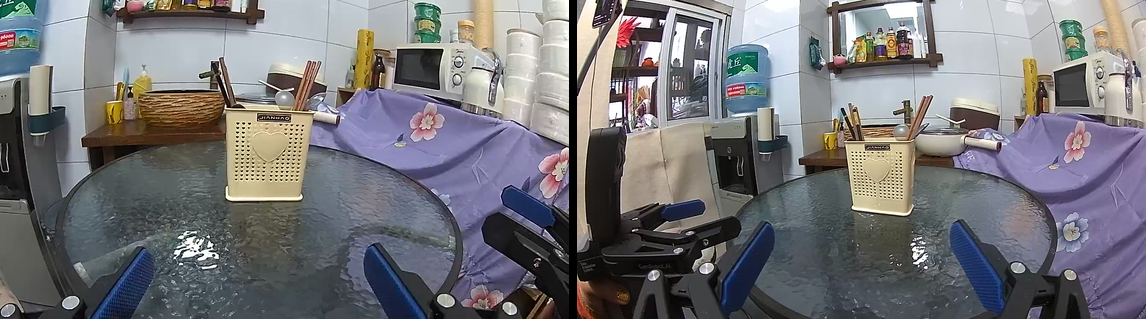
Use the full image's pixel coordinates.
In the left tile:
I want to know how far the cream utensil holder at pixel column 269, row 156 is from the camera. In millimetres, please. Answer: Maybe 423 mm.
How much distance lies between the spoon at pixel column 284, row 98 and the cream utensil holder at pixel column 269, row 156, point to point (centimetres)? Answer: My estimate is 12.1 cm.
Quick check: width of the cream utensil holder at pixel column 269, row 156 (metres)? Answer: It's about 0.132 m across.
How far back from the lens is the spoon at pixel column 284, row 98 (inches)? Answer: That's 18.3 in.
